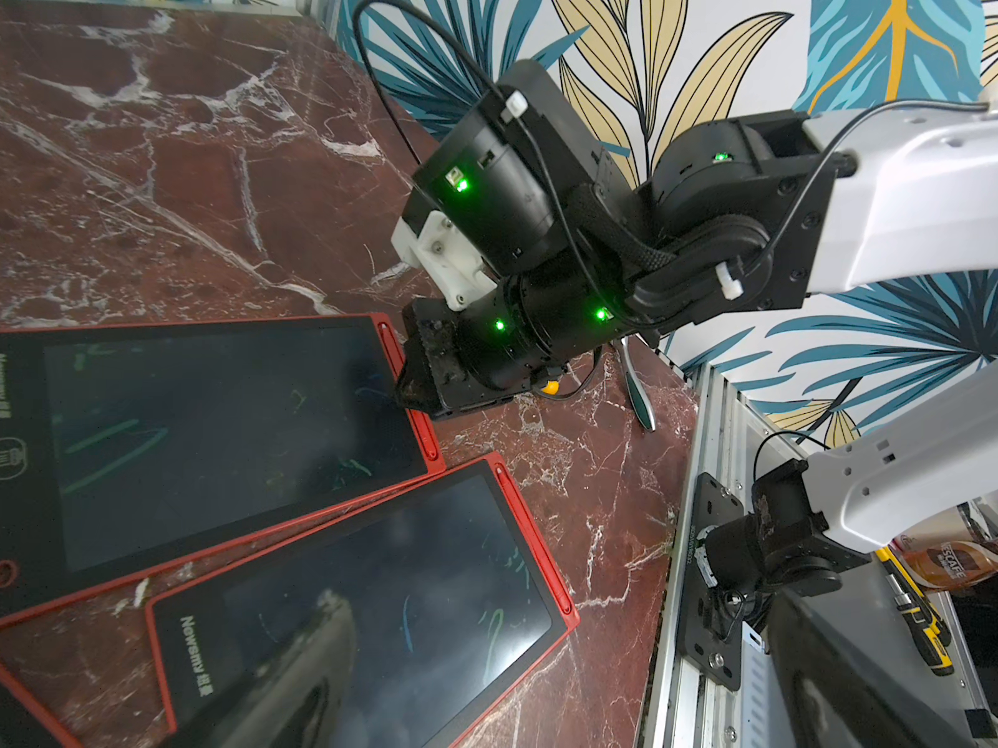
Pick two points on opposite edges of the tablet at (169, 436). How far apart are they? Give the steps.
True size ≈ 14.2 cm
Edges: (131, 326), (209, 552)
Apparent size = √((209 − 131)² + (552 − 326)²) = 239 px
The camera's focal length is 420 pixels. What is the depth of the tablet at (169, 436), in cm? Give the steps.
Distance from the camera = focal length × true size ÷ apparent size = 420 × 14.2 ÷ 239 = 25.0 cm
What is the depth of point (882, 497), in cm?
29.2
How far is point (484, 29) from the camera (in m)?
0.532
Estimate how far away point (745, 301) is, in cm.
17.7
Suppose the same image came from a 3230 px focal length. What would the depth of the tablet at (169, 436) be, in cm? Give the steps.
Distance from the camera = focal length × true size ÷ apparent size = 3230 × 14.2 ÷ 239 = 191.9 cm
